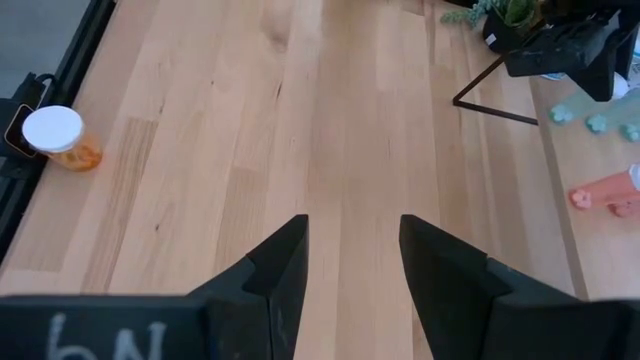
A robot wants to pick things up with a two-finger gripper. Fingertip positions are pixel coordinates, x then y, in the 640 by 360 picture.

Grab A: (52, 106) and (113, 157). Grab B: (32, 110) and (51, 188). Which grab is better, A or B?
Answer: A

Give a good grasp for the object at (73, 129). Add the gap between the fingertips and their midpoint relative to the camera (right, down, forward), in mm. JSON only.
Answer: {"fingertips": [[32, 163], [99, 123]], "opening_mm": 69, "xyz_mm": [-251, -35, 323]}

